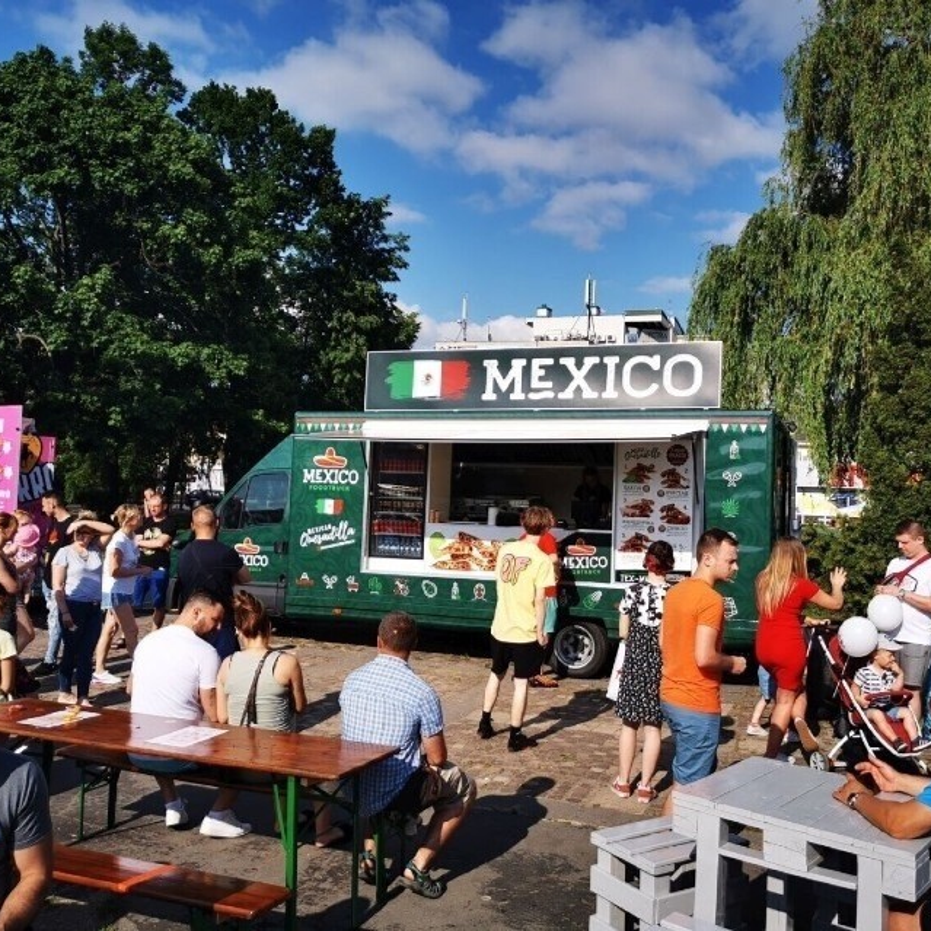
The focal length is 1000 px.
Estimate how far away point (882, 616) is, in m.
6.984
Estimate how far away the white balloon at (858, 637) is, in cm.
650.0
